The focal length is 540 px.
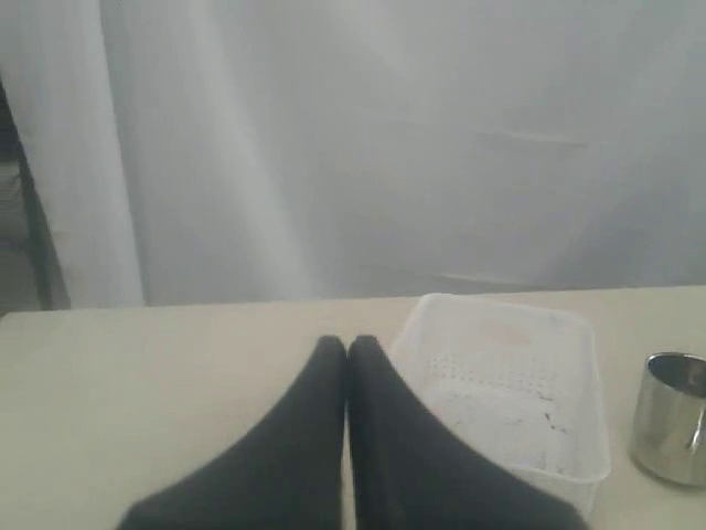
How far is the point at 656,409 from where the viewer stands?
401mm

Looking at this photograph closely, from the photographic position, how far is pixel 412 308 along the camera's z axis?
683 mm

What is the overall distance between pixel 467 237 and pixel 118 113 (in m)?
0.581

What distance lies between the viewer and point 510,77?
0.840m

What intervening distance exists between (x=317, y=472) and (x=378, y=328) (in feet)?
1.881

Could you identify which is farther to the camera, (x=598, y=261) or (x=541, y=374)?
(x=598, y=261)

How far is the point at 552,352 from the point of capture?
0.489m

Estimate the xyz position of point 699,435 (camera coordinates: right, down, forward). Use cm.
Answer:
(24.3, 13.5, 38.1)

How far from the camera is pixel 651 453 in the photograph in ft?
1.349

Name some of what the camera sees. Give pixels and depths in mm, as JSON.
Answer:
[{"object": "basket", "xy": [506, 375], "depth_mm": 509}]

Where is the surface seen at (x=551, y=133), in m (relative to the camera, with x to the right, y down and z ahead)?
(0.320, -0.172, 0.874)

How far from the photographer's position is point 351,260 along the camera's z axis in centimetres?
92.1

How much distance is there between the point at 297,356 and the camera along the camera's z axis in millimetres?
574

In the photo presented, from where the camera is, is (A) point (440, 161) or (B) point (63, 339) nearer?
(B) point (63, 339)

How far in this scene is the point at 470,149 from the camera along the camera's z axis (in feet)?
2.870

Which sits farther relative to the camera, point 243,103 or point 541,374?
point 243,103

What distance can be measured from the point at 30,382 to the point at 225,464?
555mm

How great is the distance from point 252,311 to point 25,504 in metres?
0.320
